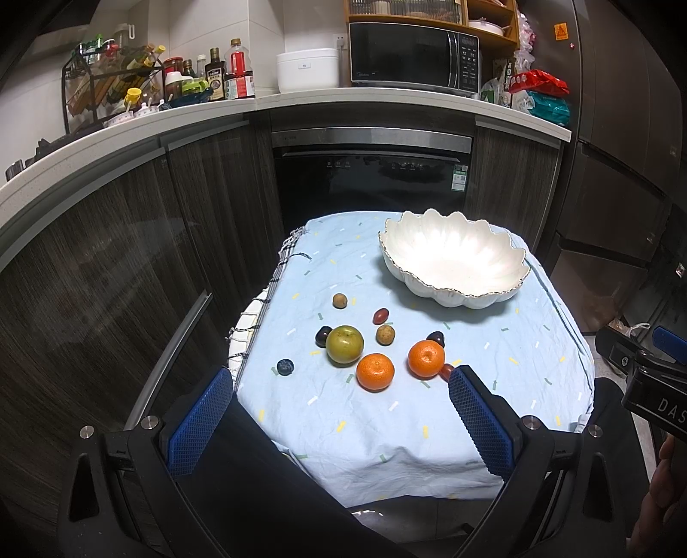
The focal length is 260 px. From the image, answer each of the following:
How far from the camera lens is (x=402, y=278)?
402 mm

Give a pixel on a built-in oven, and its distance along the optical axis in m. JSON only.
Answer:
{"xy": [369, 180], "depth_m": 0.720}

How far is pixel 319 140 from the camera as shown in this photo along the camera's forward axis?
0.655 meters

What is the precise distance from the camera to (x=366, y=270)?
48.5cm

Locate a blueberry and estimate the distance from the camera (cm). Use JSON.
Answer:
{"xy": [285, 368], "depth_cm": 31.9}

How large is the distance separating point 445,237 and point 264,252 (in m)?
0.557

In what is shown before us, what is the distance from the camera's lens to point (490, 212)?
2.342ft

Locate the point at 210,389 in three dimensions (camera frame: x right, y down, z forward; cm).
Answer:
(-4.8, 3.6, 8.5)

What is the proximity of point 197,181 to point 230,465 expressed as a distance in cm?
49.9

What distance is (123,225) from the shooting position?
28.2cm

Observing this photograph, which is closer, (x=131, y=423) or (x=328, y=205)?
(x=131, y=423)

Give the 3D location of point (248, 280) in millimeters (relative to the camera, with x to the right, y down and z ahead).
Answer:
(-265, -36, 734)

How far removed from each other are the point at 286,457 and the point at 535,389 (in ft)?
1.083

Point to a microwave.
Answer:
(412, 57)

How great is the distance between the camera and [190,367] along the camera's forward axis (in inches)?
18.90

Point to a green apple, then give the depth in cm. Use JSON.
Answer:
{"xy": [344, 346], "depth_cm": 31.2}

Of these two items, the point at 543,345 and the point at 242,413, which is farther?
the point at 543,345

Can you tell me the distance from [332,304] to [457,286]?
8.74 inches

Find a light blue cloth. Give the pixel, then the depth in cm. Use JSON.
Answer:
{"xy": [386, 413], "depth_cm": 27.7}

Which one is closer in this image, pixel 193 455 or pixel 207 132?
pixel 193 455

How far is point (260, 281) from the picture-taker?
817 mm

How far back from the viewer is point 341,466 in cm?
23.6

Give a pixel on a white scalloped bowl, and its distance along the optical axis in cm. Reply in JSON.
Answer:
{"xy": [454, 262], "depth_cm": 49.3}
